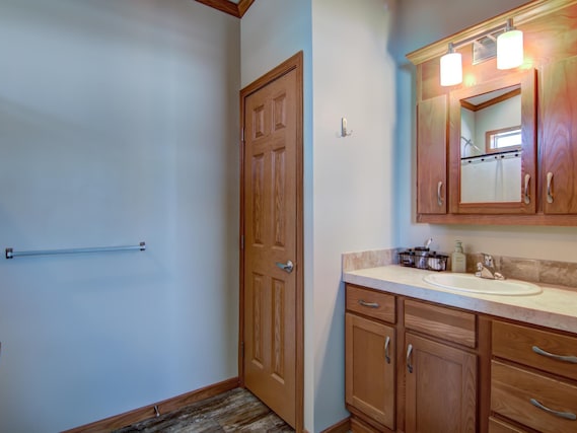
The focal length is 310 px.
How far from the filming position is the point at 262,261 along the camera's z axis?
2.09 meters

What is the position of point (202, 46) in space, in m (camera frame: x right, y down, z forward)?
(-0.59, -1.17, 2.18)

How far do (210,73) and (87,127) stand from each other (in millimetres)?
865

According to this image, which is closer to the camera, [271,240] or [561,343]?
[561,343]

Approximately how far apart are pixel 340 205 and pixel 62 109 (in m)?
1.60

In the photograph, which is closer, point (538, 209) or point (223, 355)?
point (538, 209)

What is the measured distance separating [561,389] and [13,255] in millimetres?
2378

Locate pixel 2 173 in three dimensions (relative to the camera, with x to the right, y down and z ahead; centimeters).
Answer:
(-141, -21, 161)

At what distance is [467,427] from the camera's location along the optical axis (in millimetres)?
1264

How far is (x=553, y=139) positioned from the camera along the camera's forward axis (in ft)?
4.63

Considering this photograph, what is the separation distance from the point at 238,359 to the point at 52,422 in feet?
3.52

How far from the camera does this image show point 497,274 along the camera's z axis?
159 cm

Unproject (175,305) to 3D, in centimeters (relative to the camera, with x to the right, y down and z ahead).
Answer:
(-73, 58, 208)

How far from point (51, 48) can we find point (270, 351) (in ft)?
6.93

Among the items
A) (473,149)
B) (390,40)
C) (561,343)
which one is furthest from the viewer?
(390,40)

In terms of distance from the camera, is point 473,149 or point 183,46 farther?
point 183,46

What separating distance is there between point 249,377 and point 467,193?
1867 mm

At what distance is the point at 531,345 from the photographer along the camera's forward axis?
3.59ft

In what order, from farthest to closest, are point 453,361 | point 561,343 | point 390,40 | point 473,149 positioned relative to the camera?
1. point 390,40
2. point 473,149
3. point 453,361
4. point 561,343

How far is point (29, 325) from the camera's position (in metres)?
1.67

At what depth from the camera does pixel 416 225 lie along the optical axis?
6.69ft

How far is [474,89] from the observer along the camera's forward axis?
1699 mm

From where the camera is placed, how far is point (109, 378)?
187cm
